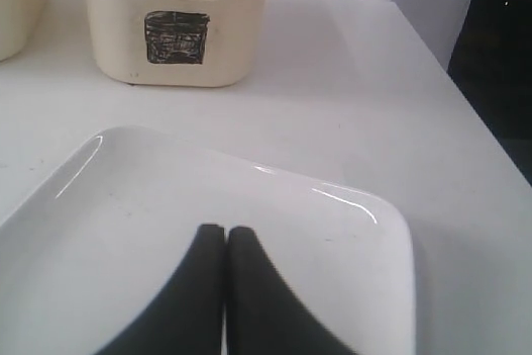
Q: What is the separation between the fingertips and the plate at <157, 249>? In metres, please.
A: 0.212 m
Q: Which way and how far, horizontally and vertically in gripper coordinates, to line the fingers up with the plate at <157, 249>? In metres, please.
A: left 0.041 m; down 0.115 m
